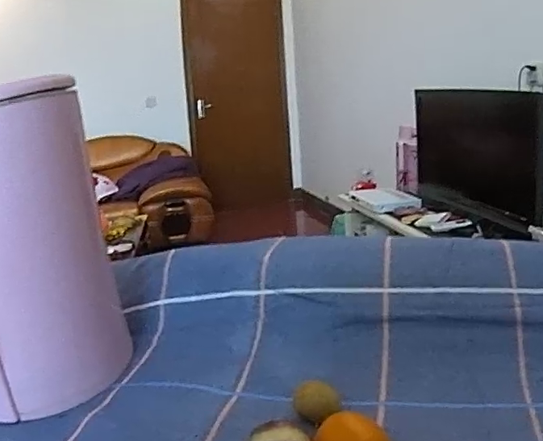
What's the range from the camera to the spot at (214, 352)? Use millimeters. 339 mm
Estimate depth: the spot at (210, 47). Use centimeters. 412.3 cm
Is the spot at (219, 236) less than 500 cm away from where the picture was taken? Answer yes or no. Yes
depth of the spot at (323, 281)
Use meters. 0.347 m
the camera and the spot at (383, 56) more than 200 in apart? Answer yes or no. No
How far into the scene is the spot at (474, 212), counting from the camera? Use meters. 1.707 m
